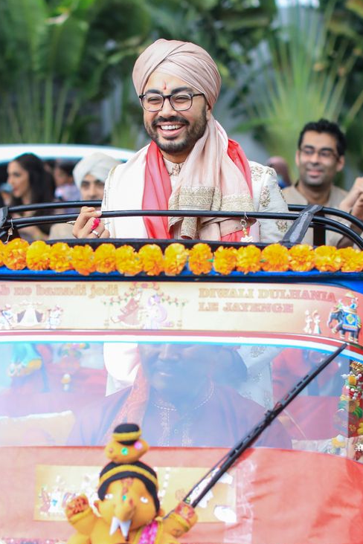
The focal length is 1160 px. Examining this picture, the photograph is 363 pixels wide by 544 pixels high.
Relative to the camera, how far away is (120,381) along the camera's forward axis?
3308 millimetres

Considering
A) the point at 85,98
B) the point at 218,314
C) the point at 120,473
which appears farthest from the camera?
the point at 85,98

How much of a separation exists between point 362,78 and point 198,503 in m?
17.0

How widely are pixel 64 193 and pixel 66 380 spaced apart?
26.2ft

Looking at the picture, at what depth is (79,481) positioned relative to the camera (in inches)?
122

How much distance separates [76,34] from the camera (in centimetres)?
1673

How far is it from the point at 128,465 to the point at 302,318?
80 cm

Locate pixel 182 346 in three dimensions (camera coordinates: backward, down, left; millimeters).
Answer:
(-3337, 214, -3)

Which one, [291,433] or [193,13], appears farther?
[193,13]

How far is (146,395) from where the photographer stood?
10.8 ft

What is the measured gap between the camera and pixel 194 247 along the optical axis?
11.4 ft

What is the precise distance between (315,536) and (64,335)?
914mm

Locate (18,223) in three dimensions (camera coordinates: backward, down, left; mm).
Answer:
(-3996, -168, 561)

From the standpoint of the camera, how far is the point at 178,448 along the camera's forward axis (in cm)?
316

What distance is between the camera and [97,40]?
58.9 ft

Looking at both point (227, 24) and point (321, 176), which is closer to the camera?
point (321, 176)

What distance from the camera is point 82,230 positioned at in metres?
4.14

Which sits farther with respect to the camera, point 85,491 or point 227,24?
point 227,24

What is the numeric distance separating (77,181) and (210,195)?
4348 millimetres

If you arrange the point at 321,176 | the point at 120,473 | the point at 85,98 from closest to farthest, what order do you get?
1. the point at 120,473
2. the point at 321,176
3. the point at 85,98

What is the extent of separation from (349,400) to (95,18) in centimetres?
1514

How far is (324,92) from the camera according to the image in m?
18.9

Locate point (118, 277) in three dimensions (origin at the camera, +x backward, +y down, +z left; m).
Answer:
(-3.47, 0.02, 0.19)
